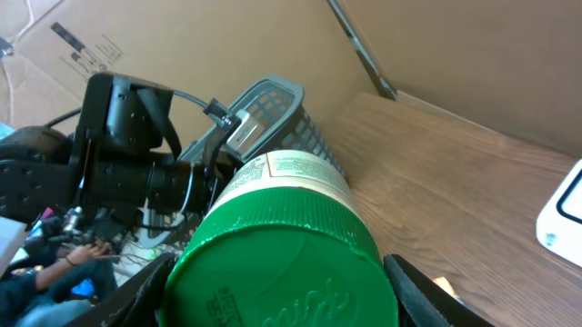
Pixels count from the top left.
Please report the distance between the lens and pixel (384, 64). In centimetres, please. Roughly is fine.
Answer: 79 centimetres
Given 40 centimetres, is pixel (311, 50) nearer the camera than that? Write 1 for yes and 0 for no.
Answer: 0
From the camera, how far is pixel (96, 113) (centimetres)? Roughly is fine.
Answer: 26 centimetres
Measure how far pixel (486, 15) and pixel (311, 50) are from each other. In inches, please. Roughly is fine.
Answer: 22 inches
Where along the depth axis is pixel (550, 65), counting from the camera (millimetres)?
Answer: 386 millimetres
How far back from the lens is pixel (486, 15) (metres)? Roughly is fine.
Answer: 0.41 metres
